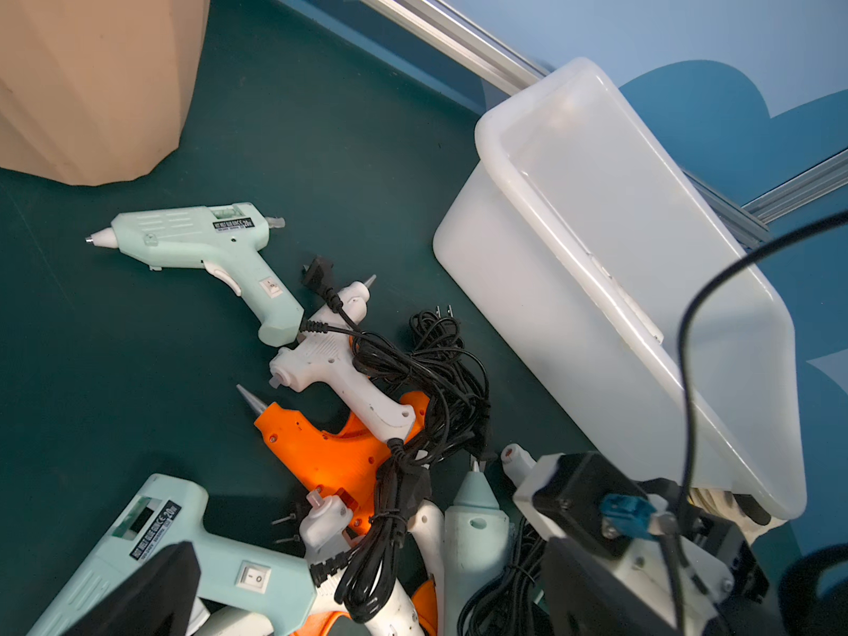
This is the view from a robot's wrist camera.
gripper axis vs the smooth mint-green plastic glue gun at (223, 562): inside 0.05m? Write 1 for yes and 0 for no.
0
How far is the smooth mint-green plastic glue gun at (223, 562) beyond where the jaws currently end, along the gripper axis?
Roughly 4.9cm
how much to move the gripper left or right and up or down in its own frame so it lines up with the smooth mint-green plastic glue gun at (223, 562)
7.4cm to the left; 8.1cm down
